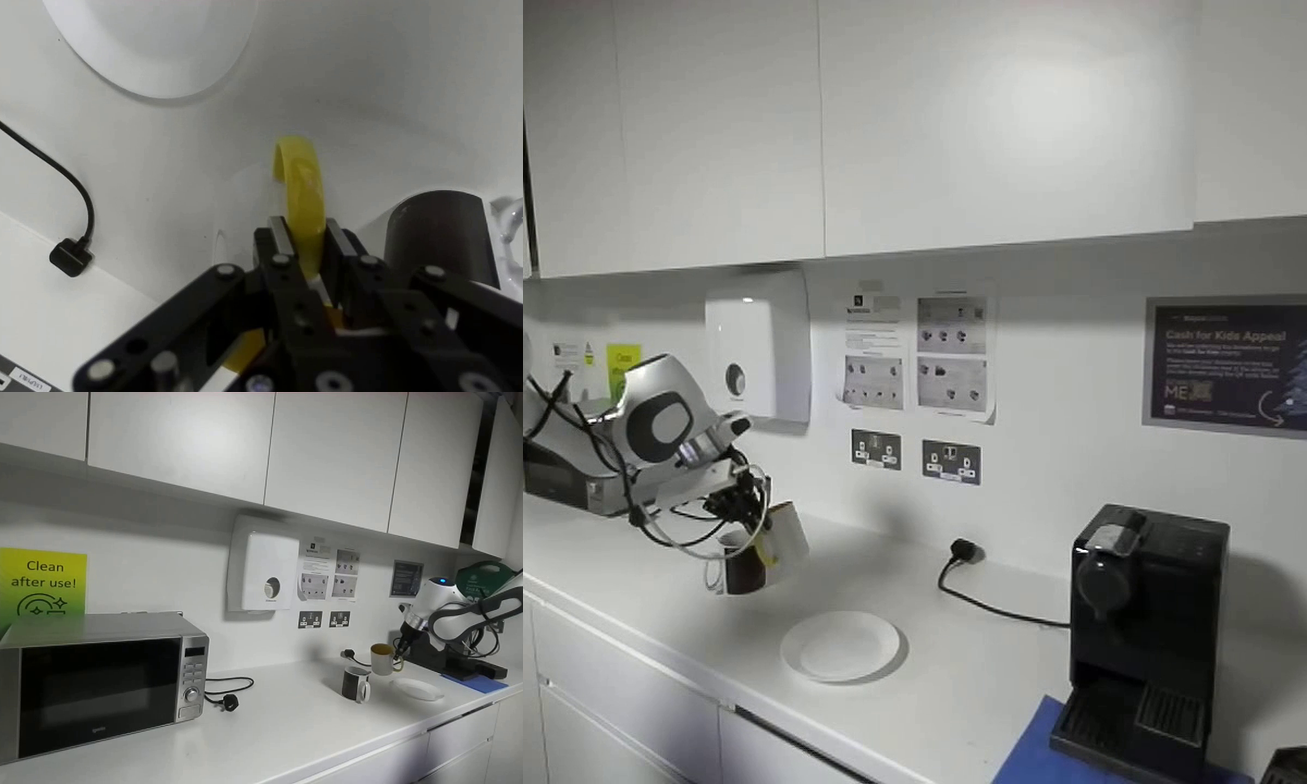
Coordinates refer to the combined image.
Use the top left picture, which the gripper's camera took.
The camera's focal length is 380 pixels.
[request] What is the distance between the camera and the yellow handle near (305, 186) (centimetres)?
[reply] 16.1cm or so.
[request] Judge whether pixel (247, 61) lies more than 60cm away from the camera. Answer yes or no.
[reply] no
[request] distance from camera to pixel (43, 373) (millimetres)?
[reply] 454mm, roughly.
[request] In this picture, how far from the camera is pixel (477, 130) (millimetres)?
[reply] Roughly 290mm from the viewpoint.
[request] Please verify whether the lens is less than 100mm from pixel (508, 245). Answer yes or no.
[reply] no
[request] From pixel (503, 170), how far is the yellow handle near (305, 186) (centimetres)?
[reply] I get 21.5cm.
